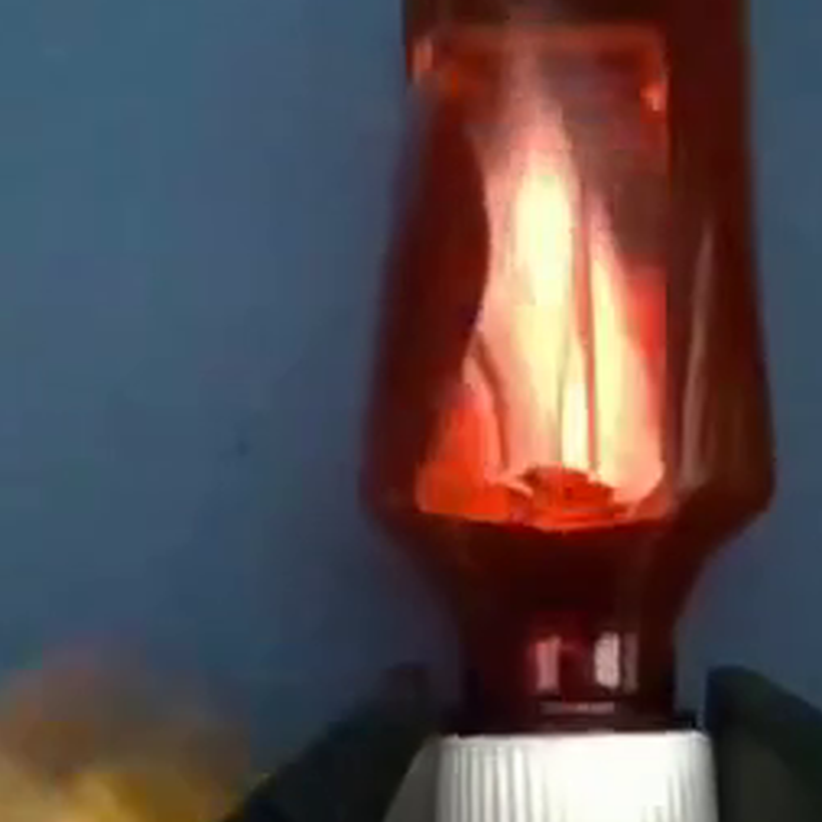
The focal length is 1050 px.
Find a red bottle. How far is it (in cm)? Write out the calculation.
Pixel: (570, 466)
Opposite edges: (368, 441), (771, 441)
Size in the image = 771 − 368 = 403 px
Actual size ≈ 3.8 cm
Depth = focal length × actual size / size in the image = 1050 × 3.8 / 403 = 9.9 cm
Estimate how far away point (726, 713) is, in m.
0.094
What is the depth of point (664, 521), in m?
0.094
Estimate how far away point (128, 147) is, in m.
0.132
